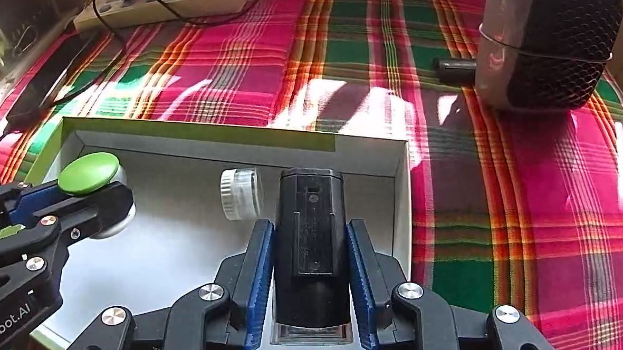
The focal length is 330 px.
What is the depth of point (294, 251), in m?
0.106
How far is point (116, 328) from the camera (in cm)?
6.0
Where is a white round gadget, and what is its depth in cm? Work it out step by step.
Location: (242, 198)
Edges: (239, 169), (243, 219)
Span in pixels = √((243 - 239)² + (219 - 169)²) = 50 px
Physical span ≈ 2.6 cm
Distance from the camera = focal length × physical span / span in pixels = 330 × 2.6 / 50 = 17.2 cm
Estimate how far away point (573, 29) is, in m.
0.141
